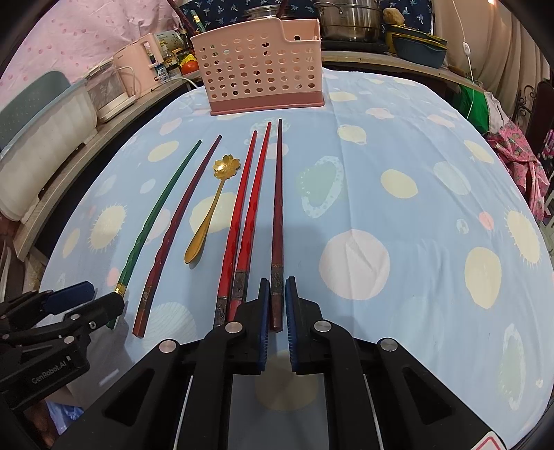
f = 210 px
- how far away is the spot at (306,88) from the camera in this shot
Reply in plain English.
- Looking through the camera, the spot at (306,88) is about 258 mm away.
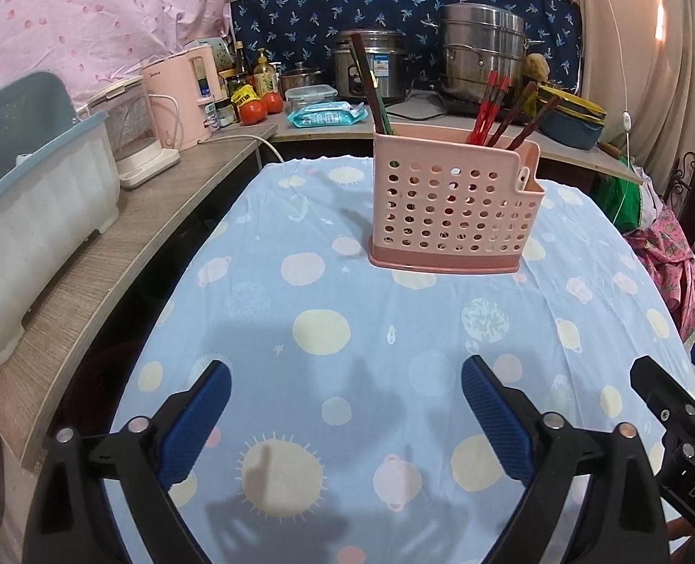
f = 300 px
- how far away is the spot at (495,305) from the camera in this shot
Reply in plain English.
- Looking through the camera, the spot at (495,305) is about 285 mm away.
